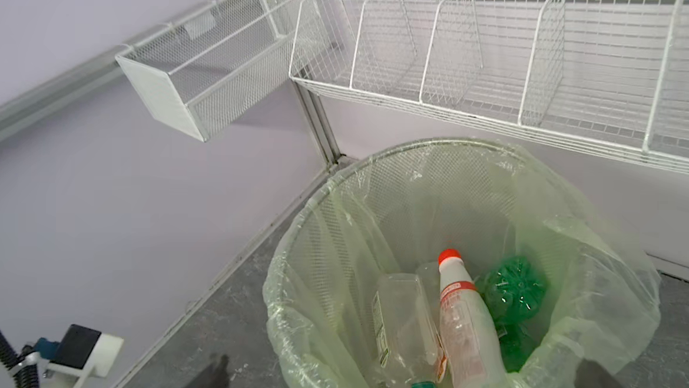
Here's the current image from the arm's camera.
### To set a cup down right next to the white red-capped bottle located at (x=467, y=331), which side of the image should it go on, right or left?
Right

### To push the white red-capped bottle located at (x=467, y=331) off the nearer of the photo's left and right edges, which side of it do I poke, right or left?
Left

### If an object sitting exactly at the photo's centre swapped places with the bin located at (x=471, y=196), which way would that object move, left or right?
Right

